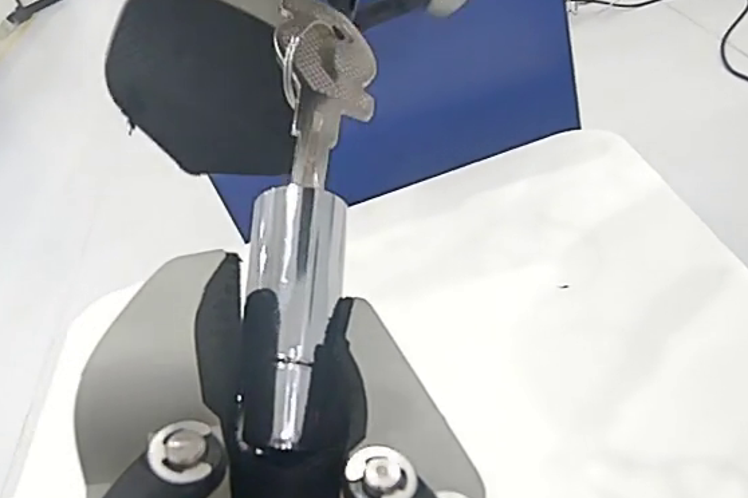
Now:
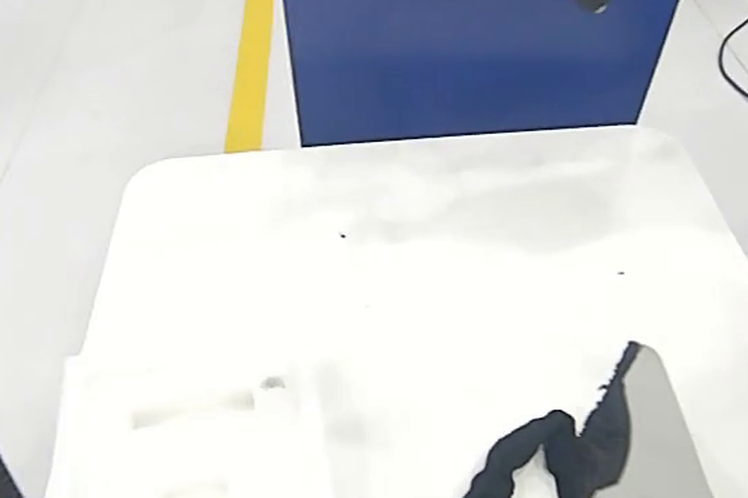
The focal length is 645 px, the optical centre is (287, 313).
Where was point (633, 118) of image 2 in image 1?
[573, 124]
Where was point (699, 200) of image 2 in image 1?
[645, 185]
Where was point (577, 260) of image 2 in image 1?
[512, 285]
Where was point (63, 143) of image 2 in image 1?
[98, 312]
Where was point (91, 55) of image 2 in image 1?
[118, 227]
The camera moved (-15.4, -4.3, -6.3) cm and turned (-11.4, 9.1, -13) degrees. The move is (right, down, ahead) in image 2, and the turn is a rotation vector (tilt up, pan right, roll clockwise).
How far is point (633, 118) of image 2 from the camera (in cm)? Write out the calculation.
Match in image 1: (573, 124)
Lens distortion: too large to triangulate
Depth ≈ 73.8 cm
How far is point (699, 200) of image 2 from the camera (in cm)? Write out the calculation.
Match in image 1: (645, 185)
Lens distortion: too large to triangulate
Depth ≈ 60.7 cm
